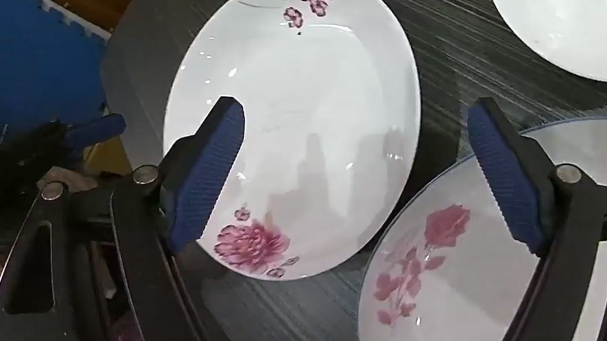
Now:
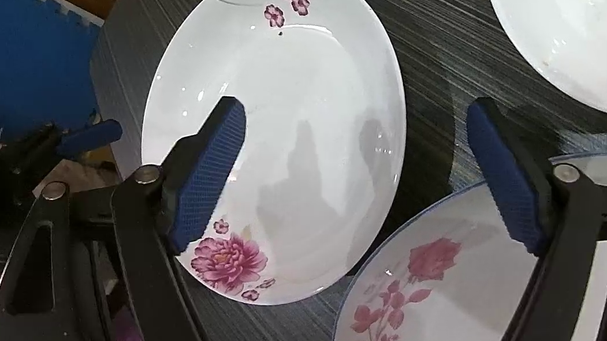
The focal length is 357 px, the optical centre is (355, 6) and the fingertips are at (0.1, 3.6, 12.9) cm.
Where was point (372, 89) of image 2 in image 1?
[386, 79]
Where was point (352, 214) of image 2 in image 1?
[369, 193]
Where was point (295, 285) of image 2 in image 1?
[318, 261]
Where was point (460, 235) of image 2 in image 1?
[470, 200]
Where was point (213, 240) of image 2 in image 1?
[235, 227]
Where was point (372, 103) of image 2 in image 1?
[386, 92]
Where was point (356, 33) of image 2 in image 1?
[373, 31]
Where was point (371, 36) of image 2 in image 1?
[387, 34]
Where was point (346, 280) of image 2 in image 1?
[363, 255]
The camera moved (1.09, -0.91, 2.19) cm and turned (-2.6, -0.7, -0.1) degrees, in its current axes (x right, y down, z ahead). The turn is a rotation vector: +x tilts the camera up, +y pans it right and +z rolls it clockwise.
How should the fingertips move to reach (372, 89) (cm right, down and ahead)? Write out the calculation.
Same point in image 1: (386, 79)
Lens distortion: small
With the camera's turn undone = (386, 79) rotated by (2.6, 0.7, 0.1) degrees = (390, 62)
Shift in y = 62 - 89 = -27 px
Pixels from centre = 62 - 6 = 56 px
Depth = (focal length · move down - pixels from centre · move ahead) / shift = (357 · (-0.91) - 56 · 2.19) / (-27) = (-324.87 - 122.64) / (-27) = -447.51 / (-27) = 16.6 cm
Right of the camera = (x - centre x) · depth / focal length = (372 - 355) · 16.6 / 357 = 0.8 cm
Down from the camera = (y - centre y) · depth / focal length = (89 - 6) · 16.6 / 357 = 3.9 cm
Offset = (right, down, depth) - fingertips = (0.8, 3.9, 16.6) - (0.1, 3.6, 12.9) = (0.7, 0.3, 3.7) cm
If I closed now, would that point be between the fingertips? no
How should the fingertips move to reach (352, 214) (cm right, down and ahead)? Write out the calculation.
Same point in image 1: (369, 193)
Lens distortion: too large to triangulate
Depth ≈ 14.3 cm
Right of the camera ≈ -0.1 cm
Down from the camera ≈ 9.5 cm
Offset = (right, down, depth) - fingertips = (-0.1, 9.5, 14.3) - (0.1, 3.6, 12.9) = (-0.2, 5.9, 1.4) cm
If I closed now, would that point be between the fingertips? no
